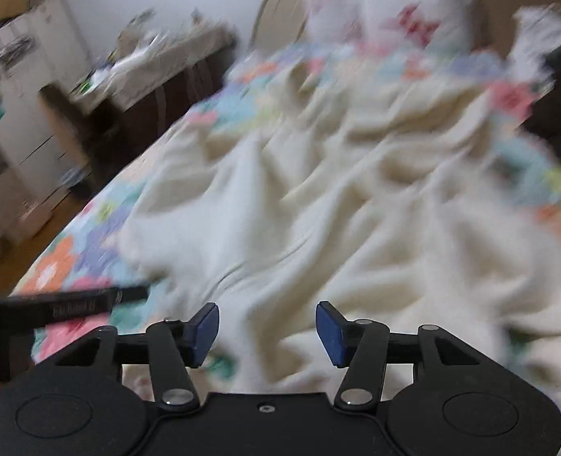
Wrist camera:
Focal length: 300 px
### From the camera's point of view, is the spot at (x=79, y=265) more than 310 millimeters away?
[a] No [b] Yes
[b]

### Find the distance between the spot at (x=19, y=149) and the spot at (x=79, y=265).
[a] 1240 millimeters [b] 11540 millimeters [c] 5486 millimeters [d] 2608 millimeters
[d]

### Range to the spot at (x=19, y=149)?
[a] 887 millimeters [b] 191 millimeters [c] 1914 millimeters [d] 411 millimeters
[c]

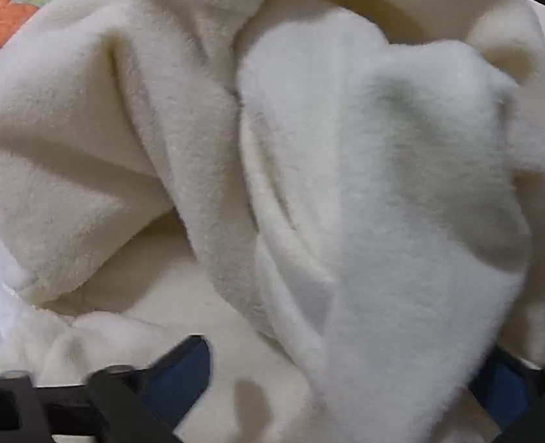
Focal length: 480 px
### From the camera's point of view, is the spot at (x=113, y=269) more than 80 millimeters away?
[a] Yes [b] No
[a]

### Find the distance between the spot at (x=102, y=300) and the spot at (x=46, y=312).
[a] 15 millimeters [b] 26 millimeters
[b]

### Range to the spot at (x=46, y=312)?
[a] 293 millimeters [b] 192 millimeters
[b]

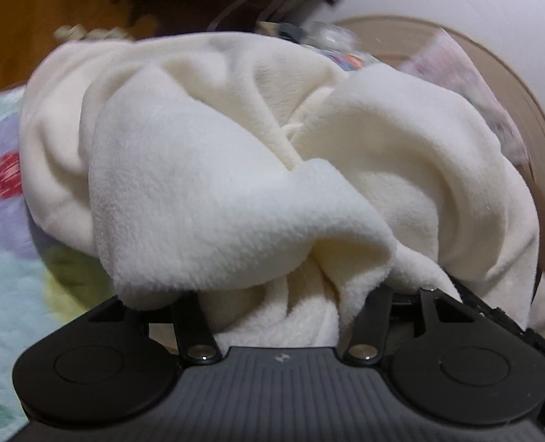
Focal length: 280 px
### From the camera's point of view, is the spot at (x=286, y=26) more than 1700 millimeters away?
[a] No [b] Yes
[a]

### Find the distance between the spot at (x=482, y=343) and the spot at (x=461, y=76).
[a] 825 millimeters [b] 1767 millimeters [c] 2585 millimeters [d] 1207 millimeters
[d]

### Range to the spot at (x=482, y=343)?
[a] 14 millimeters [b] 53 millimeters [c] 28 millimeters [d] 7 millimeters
[b]

